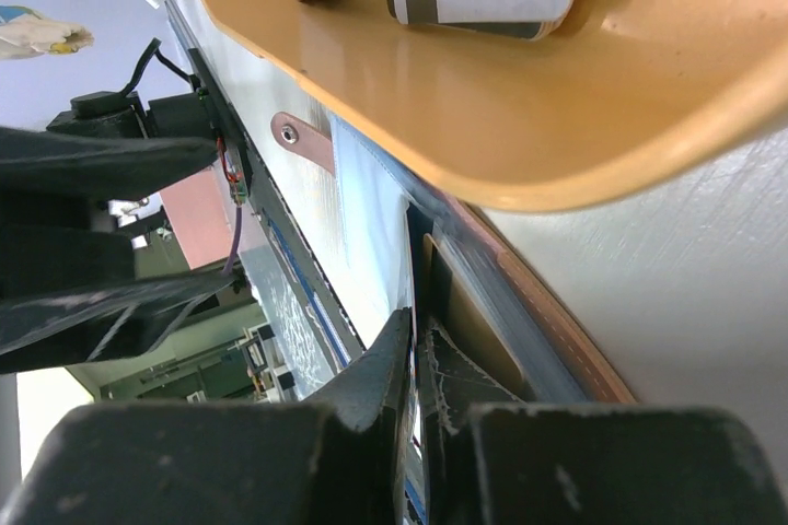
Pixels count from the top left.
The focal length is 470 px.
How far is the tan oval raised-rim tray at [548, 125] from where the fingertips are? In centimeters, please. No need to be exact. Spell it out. ten centimetres
